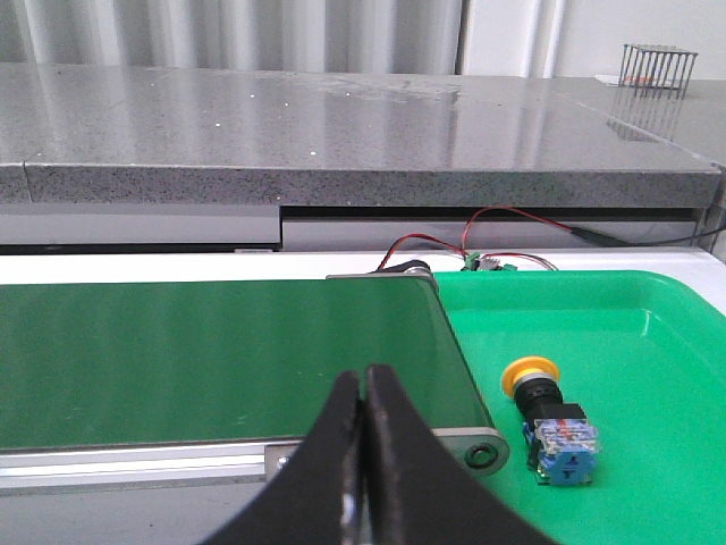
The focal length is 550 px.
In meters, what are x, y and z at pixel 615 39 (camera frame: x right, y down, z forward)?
(0.459, -0.409, 1.037)

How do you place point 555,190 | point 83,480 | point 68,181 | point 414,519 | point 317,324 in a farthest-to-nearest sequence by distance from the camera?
point 555,190
point 68,181
point 317,324
point 83,480
point 414,519

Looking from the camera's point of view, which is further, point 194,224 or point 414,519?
point 194,224

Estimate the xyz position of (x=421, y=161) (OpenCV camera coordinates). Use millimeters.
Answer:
(50, -91, 513)

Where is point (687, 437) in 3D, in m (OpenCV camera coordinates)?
(0.188, 0.104, 0.329)

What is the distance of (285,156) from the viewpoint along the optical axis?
0.514 metres

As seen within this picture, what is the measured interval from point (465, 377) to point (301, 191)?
262 mm

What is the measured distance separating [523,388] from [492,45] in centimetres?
84.3

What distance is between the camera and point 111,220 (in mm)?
504

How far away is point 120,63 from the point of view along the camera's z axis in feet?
3.266

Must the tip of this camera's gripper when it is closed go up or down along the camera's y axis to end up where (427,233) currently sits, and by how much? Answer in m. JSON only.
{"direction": "up", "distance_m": 0.058}

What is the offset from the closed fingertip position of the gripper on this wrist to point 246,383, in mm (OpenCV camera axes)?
(-61, 30, 162)

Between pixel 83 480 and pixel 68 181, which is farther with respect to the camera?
pixel 68 181

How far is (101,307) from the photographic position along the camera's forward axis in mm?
333

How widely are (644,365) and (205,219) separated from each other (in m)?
0.378

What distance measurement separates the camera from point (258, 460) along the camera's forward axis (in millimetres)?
244

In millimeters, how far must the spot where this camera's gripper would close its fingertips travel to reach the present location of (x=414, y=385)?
168

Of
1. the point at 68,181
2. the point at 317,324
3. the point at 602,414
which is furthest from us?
the point at 68,181

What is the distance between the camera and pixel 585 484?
302 mm

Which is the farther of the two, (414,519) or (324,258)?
(324,258)

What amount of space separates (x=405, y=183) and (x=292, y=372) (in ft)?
0.835

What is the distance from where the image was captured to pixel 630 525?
279 millimetres

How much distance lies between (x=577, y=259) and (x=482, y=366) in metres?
0.196

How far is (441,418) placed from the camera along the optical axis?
0.854 feet

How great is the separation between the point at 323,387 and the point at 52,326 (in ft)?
0.531

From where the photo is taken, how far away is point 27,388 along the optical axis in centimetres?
27.2

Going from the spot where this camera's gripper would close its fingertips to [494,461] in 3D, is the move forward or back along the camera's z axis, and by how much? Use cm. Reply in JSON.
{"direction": "forward", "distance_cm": 14.0}
